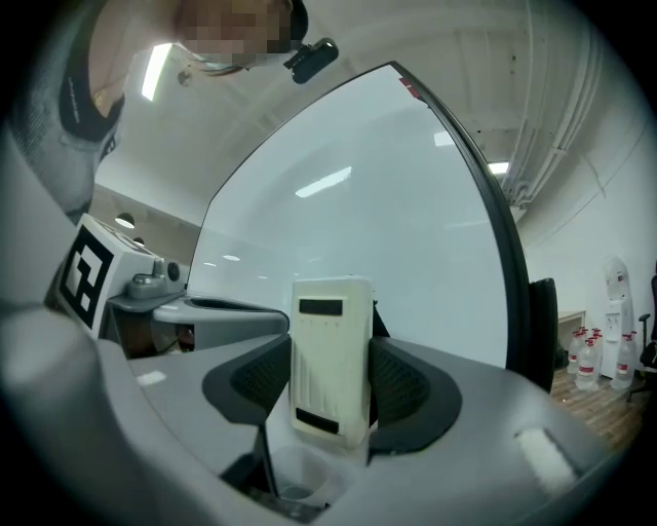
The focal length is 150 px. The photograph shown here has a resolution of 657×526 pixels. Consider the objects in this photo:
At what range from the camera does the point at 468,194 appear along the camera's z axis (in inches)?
4.96

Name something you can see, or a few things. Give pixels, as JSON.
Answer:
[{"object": "eraser", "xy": [331, 354]}, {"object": "whiteboard", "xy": [358, 217]}]
